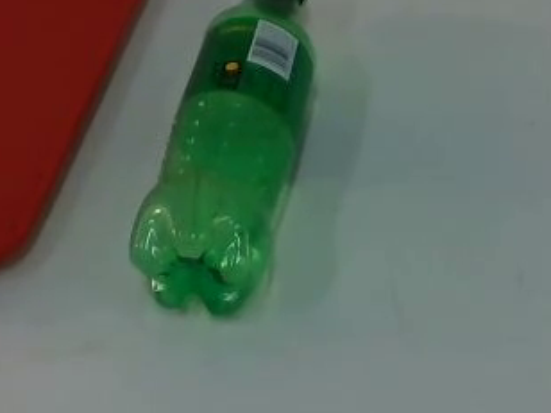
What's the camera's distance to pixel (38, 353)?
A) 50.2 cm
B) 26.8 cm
A
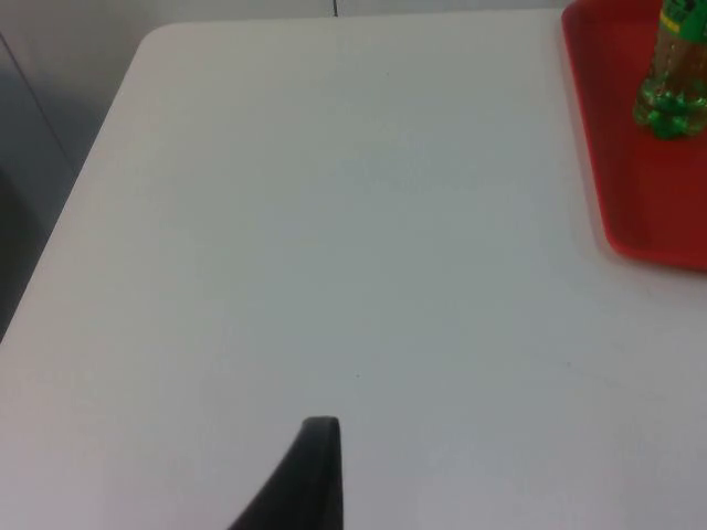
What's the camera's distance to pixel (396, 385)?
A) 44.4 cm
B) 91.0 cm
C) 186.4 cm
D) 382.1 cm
A
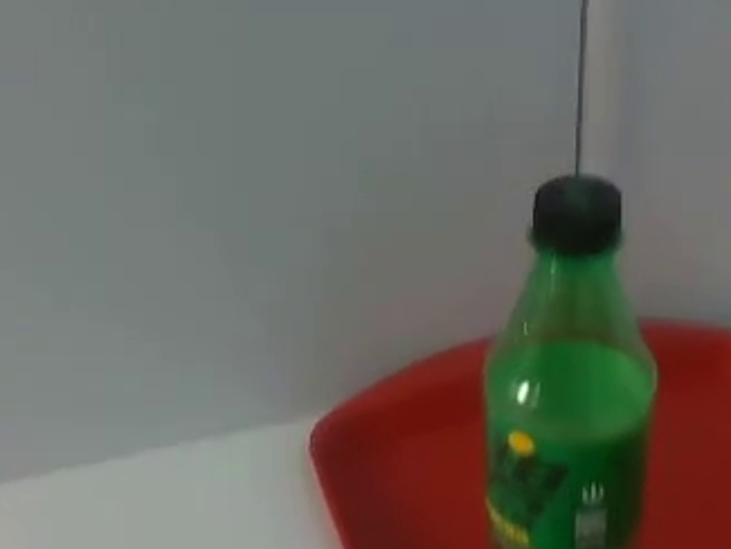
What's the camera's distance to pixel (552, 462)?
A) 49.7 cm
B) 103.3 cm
A
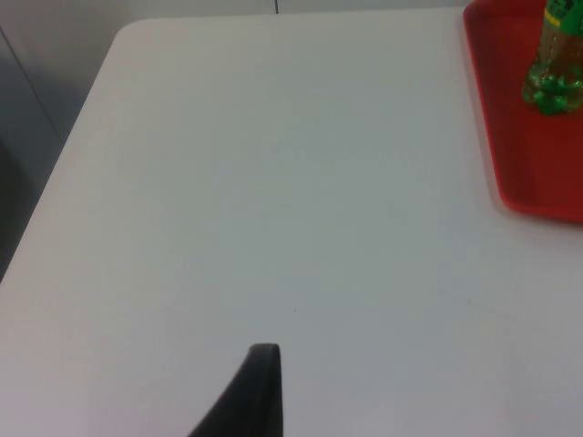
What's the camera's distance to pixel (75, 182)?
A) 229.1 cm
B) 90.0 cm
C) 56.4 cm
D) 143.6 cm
C
